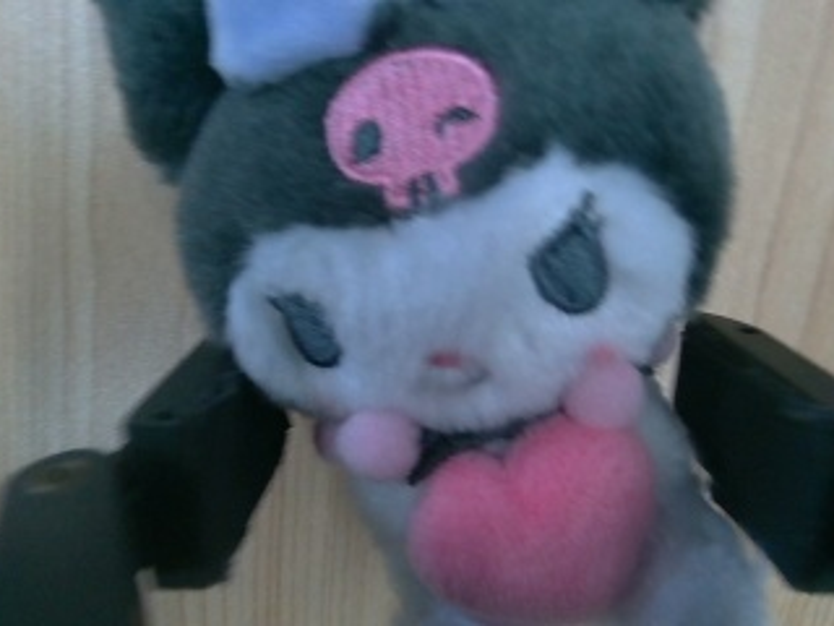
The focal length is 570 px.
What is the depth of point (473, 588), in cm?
6.1
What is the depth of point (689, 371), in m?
0.087
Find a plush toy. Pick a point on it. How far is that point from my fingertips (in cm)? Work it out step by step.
Where the fingertips would meet: at (474, 345), depth ≈ 11.2 cm
Plush toy: at (444, 160), depth ≈ 5.5 cm
Ahead = object depth - fingertip depth = 5.5 - 11.2 = -5.7 cm
Right of the fingertips ≈ -0.7 cm
Down from the fingertips ≈ -2.1 cm
Total distance = √(ahead² + right² + down²) = √((-5.7)² + (-0.7)² + (-2.1)²) = 6.1 cm
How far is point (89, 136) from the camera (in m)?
0.105
